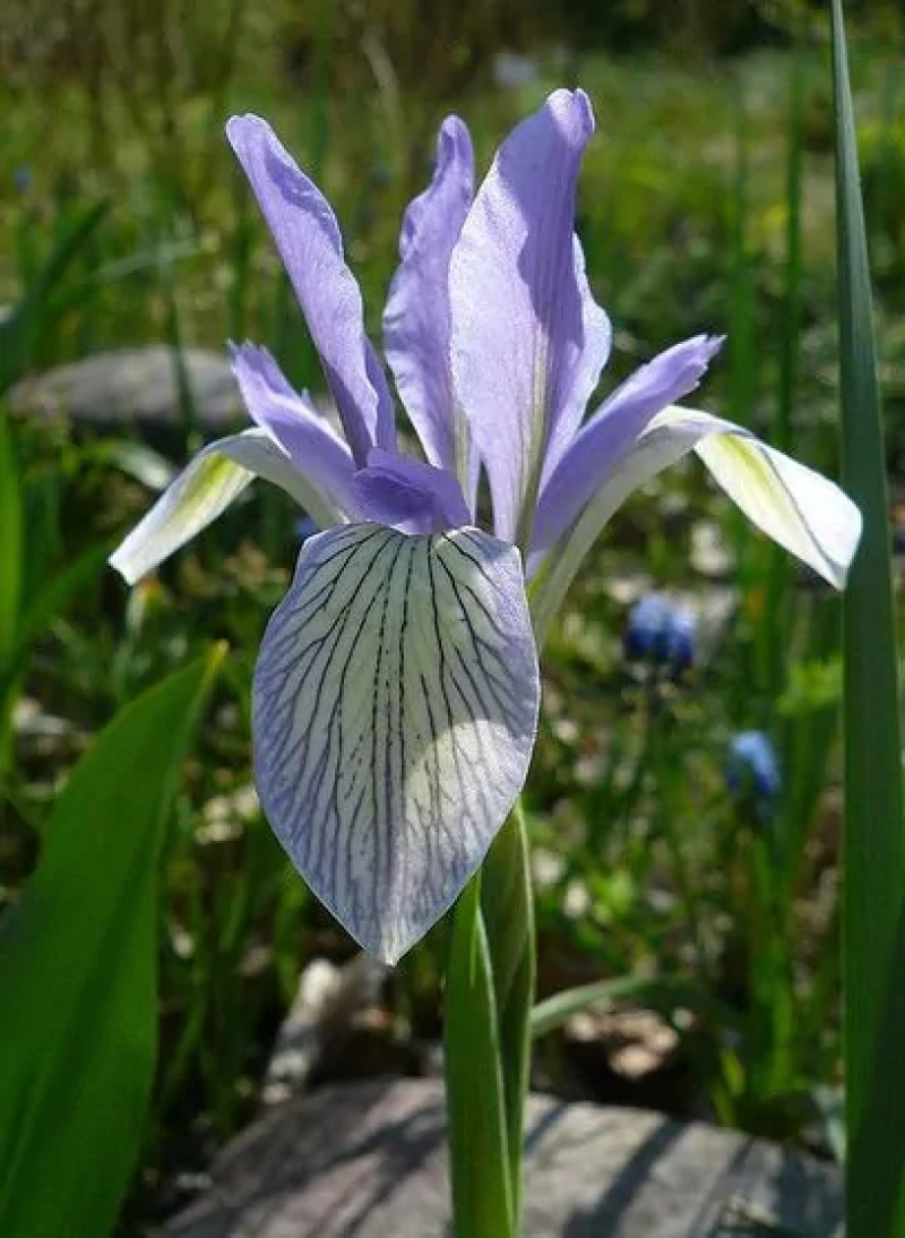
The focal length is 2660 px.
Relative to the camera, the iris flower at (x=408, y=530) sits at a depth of 222 millimeters.
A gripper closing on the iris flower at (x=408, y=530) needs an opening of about 72 millimeters.
